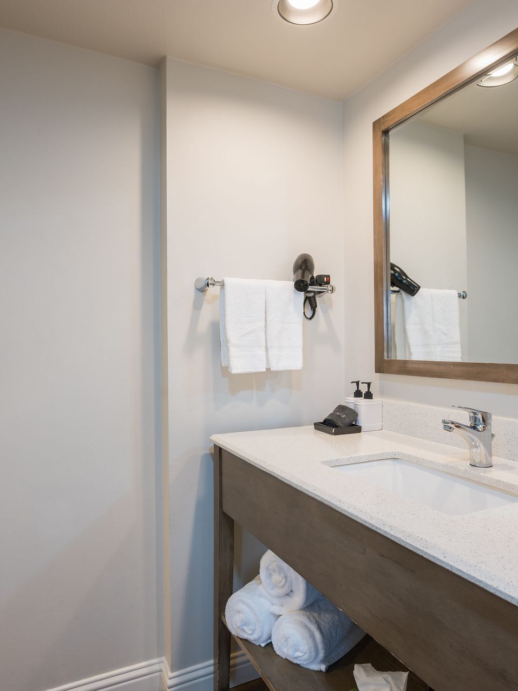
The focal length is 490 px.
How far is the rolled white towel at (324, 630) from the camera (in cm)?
130.0
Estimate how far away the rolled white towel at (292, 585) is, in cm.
138.9
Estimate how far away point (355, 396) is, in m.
1.723
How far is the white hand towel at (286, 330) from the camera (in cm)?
172.8
